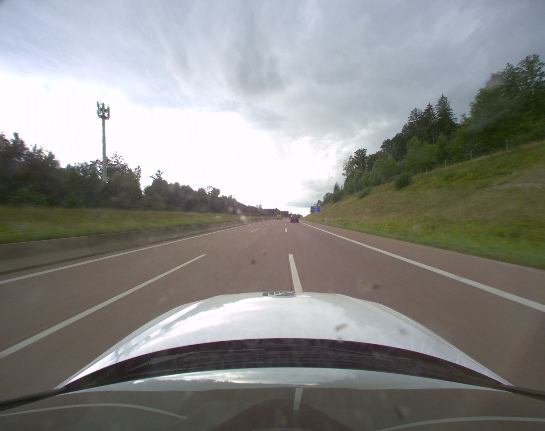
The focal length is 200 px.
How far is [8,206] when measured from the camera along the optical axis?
31.0 m

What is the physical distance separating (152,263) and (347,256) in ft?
22.1

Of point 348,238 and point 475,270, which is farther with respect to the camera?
point 348,238

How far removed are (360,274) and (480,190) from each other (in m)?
20.3

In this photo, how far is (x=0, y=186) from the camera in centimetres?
3282

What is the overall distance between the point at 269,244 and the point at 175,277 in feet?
19.9

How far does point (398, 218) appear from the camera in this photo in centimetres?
2263

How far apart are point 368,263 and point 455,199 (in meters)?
19.1

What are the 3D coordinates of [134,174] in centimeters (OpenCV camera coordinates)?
(-4705, -1294, 6746)

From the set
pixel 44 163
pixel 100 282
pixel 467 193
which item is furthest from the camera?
pixel 44 163

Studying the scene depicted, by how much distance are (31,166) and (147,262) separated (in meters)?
49.6

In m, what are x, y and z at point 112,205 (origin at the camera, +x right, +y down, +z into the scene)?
(-44.01, -2.34, 54.78)

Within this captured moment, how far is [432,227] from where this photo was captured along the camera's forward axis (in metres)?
15.2

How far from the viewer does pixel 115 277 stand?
524 centimetres

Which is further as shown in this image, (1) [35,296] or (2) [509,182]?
(2) [509,182]

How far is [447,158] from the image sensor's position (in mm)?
39663

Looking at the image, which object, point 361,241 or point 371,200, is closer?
point 361,241

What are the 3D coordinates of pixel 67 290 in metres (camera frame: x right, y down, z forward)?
(-4.40, 1.58, 4.30)

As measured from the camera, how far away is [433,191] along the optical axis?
24975 mm

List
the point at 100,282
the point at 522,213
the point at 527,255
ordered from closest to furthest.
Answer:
the point at 100,282 → the point at 527,255 → the point at 522,213

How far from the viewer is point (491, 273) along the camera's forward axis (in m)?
5.18

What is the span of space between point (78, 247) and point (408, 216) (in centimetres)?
2578

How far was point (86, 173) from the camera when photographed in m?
48.0
